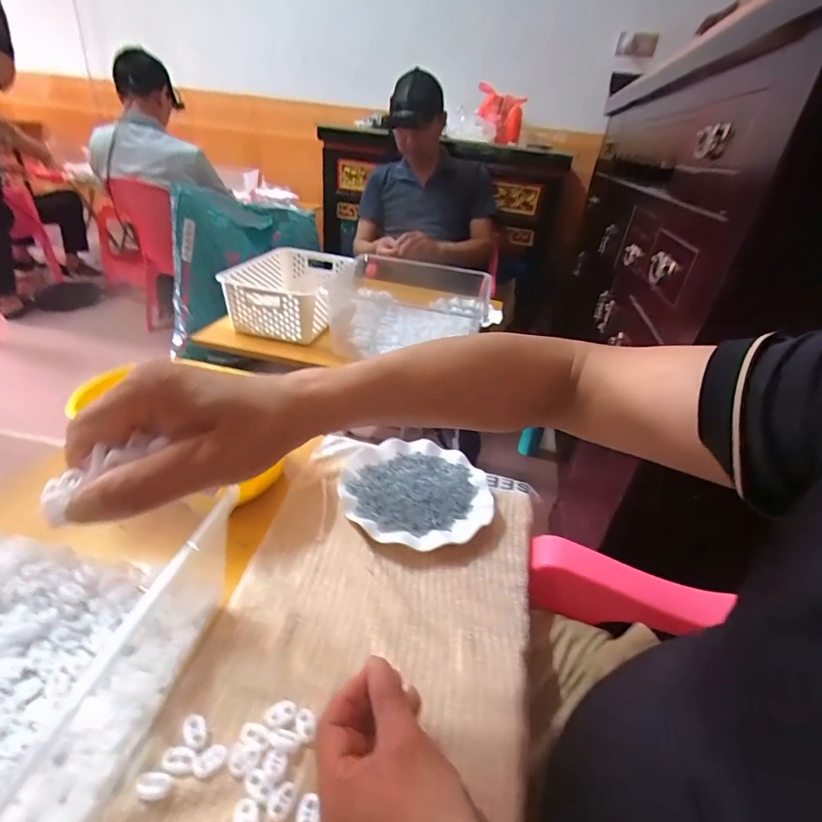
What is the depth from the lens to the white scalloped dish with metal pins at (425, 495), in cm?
55.5
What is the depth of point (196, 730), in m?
0.322
